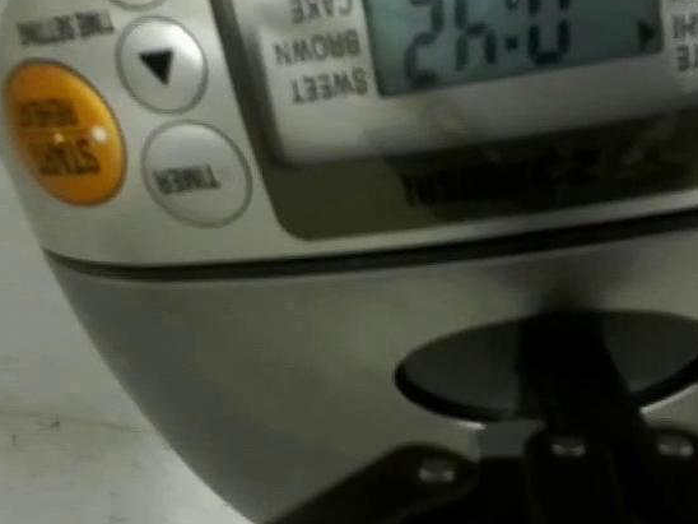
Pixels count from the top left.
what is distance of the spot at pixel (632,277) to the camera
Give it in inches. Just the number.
6.1
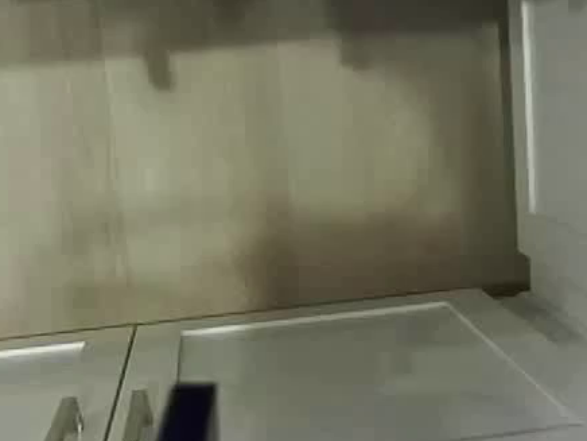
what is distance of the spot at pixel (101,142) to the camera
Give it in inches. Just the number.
50.3
